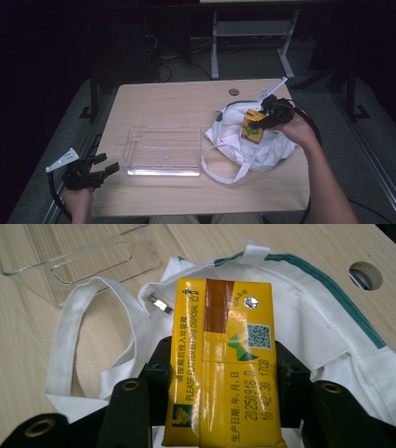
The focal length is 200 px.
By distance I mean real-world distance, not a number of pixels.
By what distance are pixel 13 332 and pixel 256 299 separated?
0.304 m

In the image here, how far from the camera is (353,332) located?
0.196m

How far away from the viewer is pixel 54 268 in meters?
0.205

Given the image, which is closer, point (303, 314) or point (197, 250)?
point (303, 314)

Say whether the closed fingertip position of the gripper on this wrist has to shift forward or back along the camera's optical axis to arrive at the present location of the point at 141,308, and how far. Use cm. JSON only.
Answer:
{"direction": "forward", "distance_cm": 9.7}

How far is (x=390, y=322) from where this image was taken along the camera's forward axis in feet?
0.883

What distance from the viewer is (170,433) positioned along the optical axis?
6.9 cm

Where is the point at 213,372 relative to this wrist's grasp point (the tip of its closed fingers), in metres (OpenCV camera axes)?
(-0.003, 0.005, -0.037)

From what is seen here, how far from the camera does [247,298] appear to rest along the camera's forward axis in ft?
0.273

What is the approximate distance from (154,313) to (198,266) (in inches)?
2.82

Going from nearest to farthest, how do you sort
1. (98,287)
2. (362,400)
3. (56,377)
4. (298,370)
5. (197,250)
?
(298,370) < (362,400) < (56,377) < (98,287) < (197,250)

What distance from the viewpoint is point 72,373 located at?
0.782 ft

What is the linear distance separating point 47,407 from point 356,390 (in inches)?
12.75

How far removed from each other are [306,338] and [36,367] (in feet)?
1.005

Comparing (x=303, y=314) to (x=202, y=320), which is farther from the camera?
(x=303, y=314)

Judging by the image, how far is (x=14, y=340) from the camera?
0.248 metres

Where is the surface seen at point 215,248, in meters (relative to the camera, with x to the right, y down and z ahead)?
(0.026, -0.129, 0.296)

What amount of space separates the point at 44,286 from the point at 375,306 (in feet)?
1.369

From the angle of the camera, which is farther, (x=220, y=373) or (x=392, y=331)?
(x=392, y=331)

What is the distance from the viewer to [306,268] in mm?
209

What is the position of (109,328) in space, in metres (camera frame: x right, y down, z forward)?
(-0.111, -0.011, 0.257)

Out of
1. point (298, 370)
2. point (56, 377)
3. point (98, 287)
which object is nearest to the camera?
point (298, 370)

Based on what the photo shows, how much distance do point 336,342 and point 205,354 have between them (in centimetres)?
17.3

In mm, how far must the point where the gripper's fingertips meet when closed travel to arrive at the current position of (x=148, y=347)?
115

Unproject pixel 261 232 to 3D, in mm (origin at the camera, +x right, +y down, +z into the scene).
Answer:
(97, -159, 308)

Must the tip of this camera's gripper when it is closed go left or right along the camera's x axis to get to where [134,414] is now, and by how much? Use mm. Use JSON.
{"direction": "left", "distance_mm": 26}

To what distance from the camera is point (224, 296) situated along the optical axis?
0.084 m
